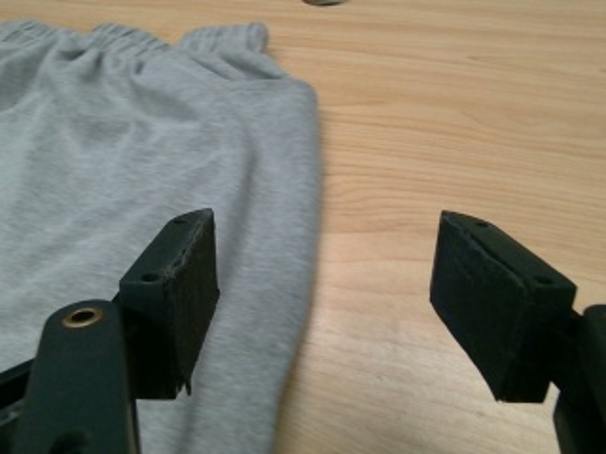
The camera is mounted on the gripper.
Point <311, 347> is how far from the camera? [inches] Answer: From the lens, point <311, 347> is about 6.2 in away.
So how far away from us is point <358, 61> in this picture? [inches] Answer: The z-distance from the camera to point <358, 61> is 11.2 in.
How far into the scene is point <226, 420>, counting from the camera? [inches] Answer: The z-distance from the camera to point <226, 420> is 5.6 in.
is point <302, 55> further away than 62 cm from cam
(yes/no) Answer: No.
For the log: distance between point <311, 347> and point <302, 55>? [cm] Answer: The Euclidean distance from point <311, 347> to point <302, 55> measures 22.0 cm.
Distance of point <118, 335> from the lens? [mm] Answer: In this image, the depth of point <118, 335> is roughly 61 mm.
